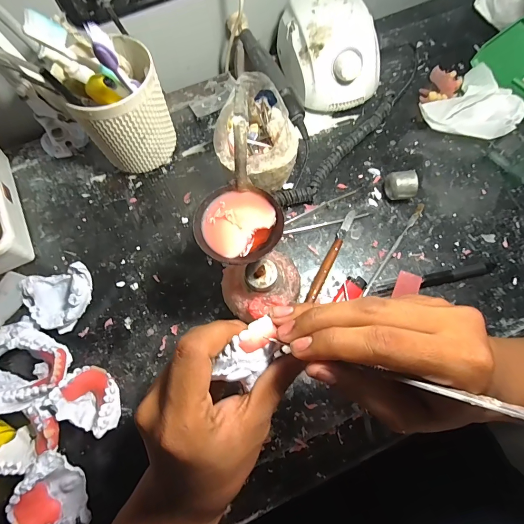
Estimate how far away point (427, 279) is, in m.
0.337
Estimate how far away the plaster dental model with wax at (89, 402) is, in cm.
30.3
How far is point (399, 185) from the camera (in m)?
0.358
